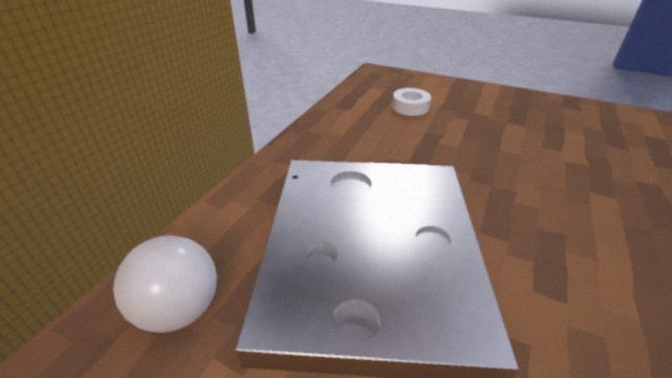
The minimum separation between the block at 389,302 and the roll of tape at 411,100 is 17 cm.
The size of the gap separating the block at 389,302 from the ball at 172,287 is 3 cm.
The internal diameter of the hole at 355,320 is 3 cm.
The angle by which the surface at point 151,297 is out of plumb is 36 deg.
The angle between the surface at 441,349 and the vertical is 90 deg.
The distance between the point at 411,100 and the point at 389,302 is 36 cm.
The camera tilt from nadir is 52 deg.
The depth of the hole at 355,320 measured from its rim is 1 cm.
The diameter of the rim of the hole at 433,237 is 3 cm.
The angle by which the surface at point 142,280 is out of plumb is 54 deg.
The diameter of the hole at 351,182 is 4 cm.
